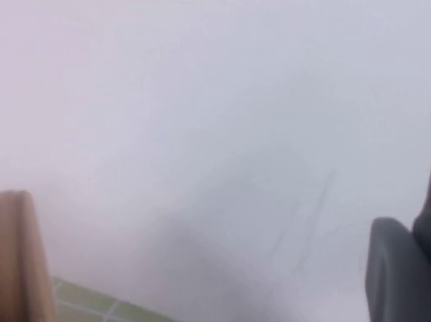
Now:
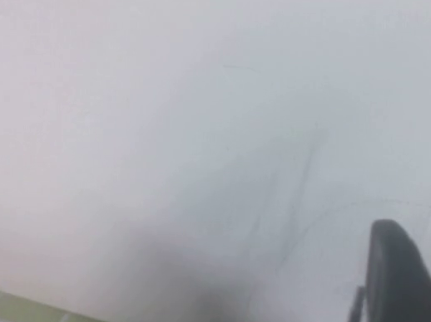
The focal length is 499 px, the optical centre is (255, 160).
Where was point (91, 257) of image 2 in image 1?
[149, 257]
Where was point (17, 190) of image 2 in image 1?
[98, 199]
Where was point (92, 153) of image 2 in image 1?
[165, 174]
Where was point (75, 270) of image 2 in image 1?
[134, 267]
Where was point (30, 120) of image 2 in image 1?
[120, 146]
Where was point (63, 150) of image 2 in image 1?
[142, 170]
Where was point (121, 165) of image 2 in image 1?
[187, 185]
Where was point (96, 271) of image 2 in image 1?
[151, 269]
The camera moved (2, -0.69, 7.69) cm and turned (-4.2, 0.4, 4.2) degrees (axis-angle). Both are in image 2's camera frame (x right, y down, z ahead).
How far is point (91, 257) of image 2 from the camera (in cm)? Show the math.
Same point in image 1: (149, 257)
Lens distortion: small
Without the rotation = (149, 257) rotated by (4.2, -0.4, -4.2) degrees = (153, 227)
Shift in x = 153 − 91 = 62 px
Pixels from centre = 153 − 255 = -102 px
Depth = (focal length × move right − pixels from centre × move ahead) / shift = (499 × 2 − (-102) × 7.69) / 62 = (998 − (-784.38)) / 62 = 1782.38 / 62 = 28.7 cm
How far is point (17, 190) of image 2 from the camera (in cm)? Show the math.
Same point in image 1: (98, 199)
Lens distortion: small
Without the rotation = (98, 199) rotated by (4.2, -0.4, -4.2) degrees = (97, 174)
Shift in x = 97 − 17 = 80 px
Pixels from centre = 97 − 255 = -158 px
Depth = (focal length × move right − pixels from centre × move ahead) / shift = (499 × 2 − (-158) × 7.69) / 80 = (998 − (-1215.02)) / 80 = 2213.02 / 80 = 27.7 cm
